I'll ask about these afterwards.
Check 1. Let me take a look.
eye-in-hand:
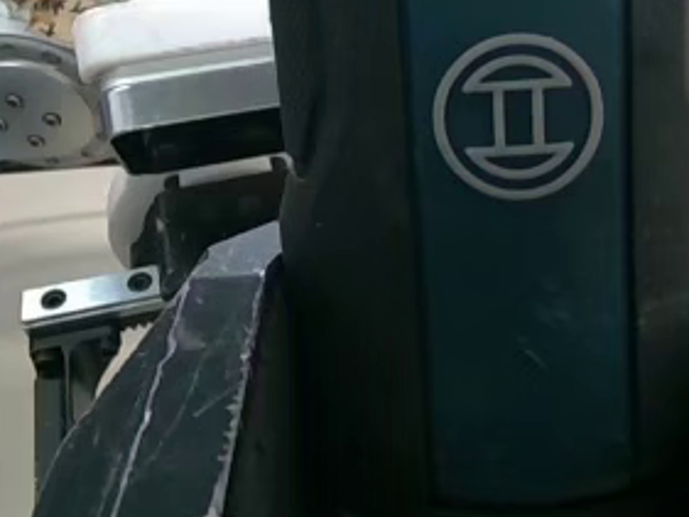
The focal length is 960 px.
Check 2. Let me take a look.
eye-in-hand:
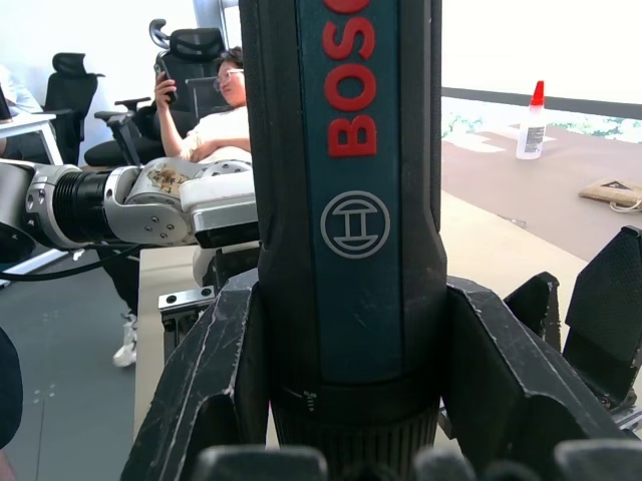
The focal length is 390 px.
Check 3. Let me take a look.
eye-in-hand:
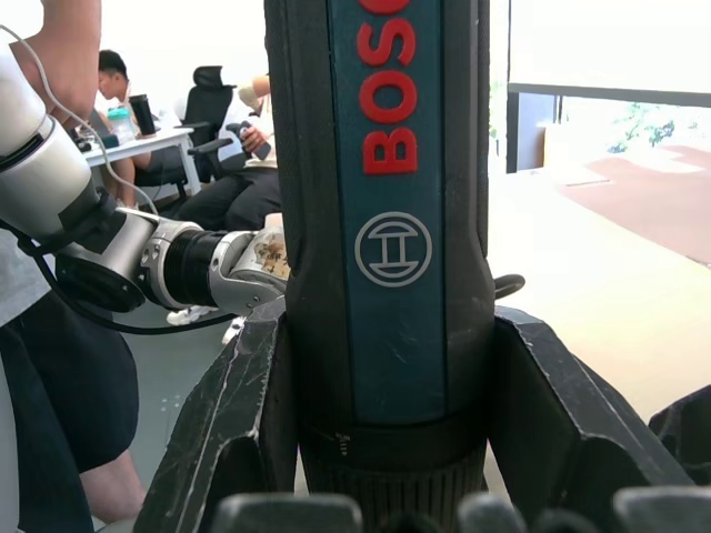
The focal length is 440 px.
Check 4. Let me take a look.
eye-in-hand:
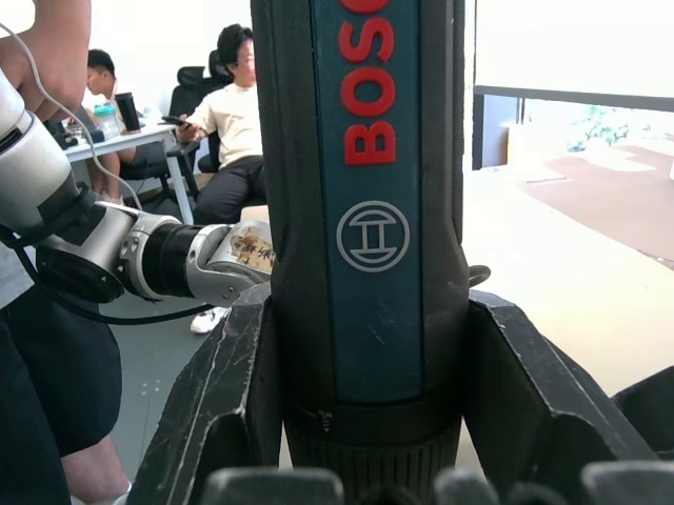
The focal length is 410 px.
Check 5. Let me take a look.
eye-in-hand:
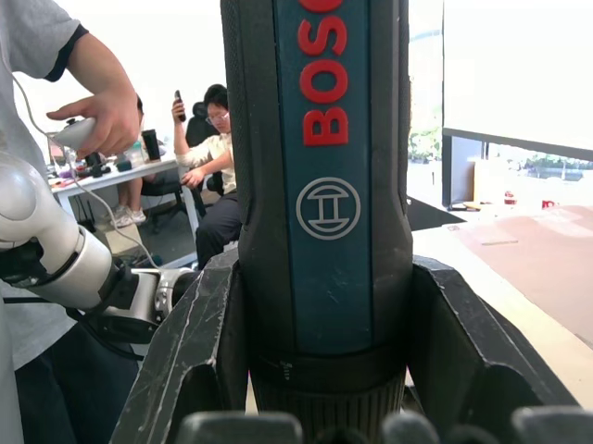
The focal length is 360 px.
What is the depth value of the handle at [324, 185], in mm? 66 mm
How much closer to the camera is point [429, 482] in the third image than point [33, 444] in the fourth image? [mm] 448 mm
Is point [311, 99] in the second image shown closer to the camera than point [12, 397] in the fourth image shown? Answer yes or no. Yes
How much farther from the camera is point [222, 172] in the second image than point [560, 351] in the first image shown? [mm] 190 mm
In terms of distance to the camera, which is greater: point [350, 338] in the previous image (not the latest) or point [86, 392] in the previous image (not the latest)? Point [86, 392] in the previous image (not the latest)
